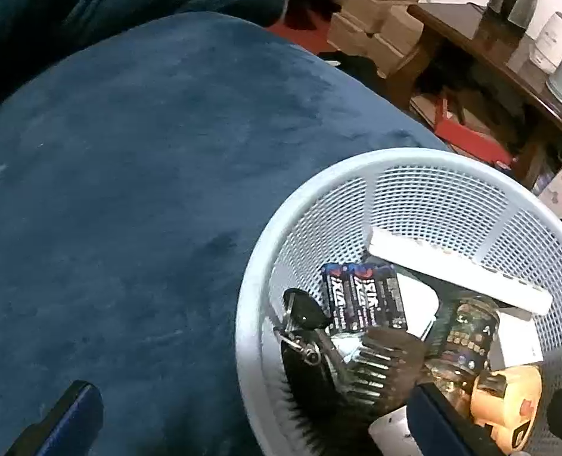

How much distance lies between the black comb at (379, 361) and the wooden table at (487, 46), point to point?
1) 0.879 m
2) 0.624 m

1

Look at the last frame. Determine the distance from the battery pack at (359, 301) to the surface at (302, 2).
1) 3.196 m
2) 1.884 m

2

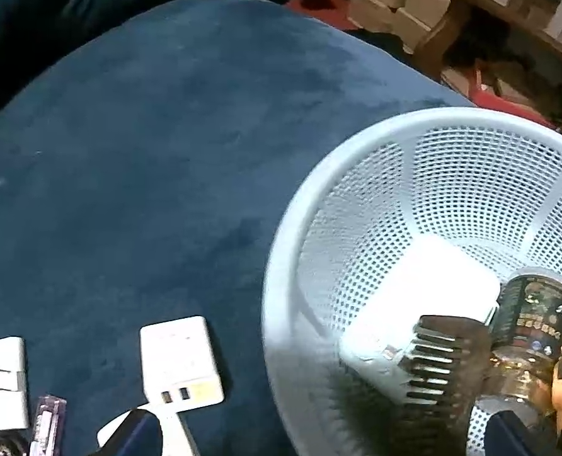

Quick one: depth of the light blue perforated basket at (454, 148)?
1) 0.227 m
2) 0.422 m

1

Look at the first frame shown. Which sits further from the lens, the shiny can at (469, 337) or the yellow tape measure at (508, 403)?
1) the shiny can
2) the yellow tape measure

1

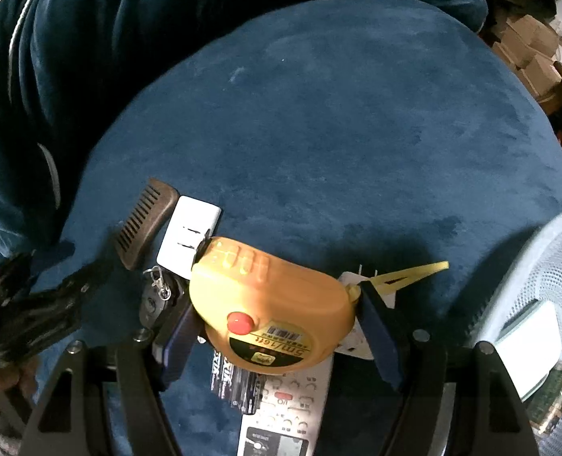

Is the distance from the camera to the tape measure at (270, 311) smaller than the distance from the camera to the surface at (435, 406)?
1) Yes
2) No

2

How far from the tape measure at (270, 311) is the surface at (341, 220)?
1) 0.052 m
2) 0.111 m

2

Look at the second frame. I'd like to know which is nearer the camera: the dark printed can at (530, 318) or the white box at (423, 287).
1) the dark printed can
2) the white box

1

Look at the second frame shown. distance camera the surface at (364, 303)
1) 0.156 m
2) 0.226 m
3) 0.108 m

2

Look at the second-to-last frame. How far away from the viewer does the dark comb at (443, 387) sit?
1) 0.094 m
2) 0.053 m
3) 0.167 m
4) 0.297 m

3

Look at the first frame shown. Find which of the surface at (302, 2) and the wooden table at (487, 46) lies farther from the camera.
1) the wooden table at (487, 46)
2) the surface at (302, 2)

2

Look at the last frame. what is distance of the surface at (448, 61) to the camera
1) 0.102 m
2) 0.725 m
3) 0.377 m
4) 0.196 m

4

